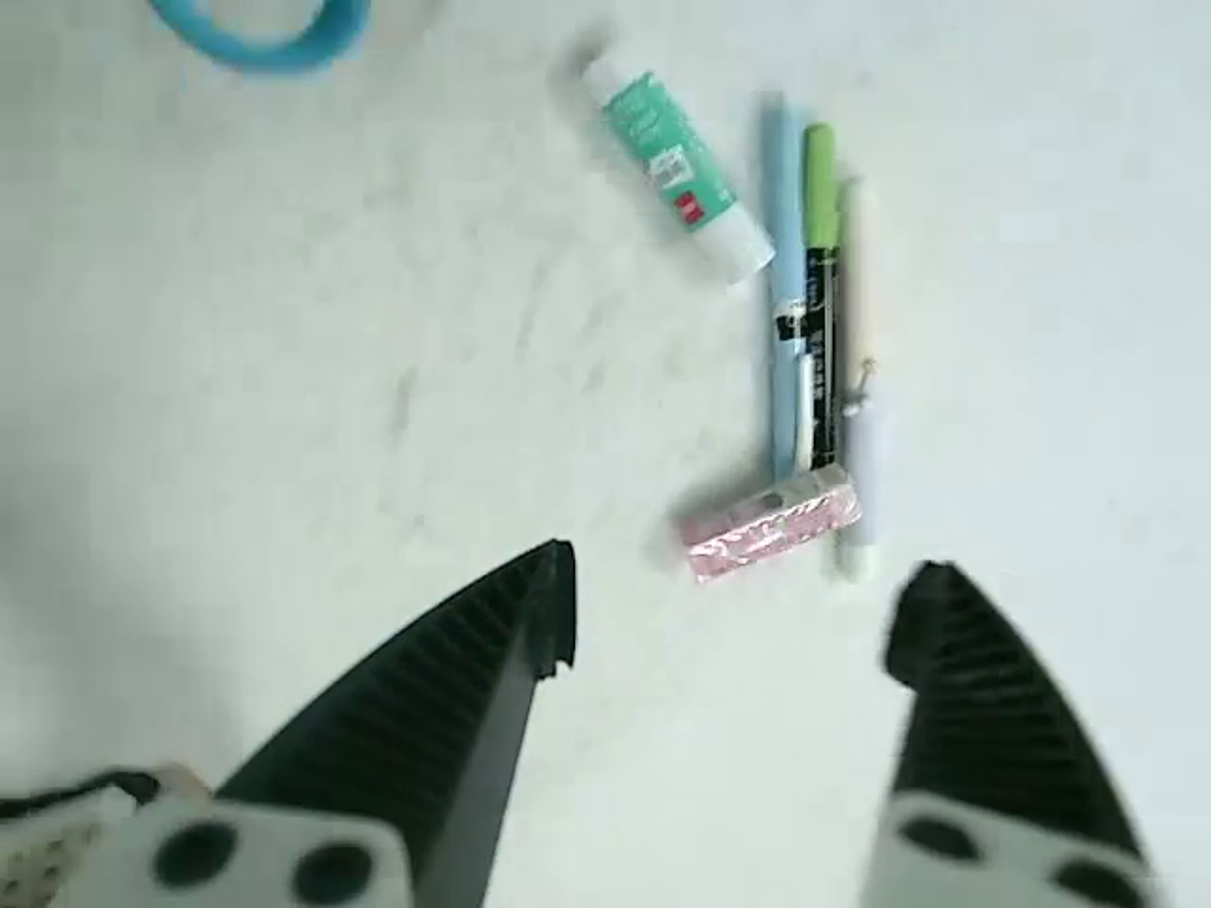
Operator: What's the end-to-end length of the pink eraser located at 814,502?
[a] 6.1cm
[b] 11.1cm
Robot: [a] 6.1cm
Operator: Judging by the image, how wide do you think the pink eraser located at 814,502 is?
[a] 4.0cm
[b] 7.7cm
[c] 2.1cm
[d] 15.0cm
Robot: [c] 2.1cm
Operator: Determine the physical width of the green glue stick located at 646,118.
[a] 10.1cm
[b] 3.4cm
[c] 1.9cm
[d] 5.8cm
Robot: [c] 1.9cm
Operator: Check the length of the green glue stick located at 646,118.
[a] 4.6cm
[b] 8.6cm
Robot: [b] 8.6cm
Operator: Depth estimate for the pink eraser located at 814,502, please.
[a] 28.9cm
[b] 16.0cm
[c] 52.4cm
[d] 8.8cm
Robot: [a] 28.9cm
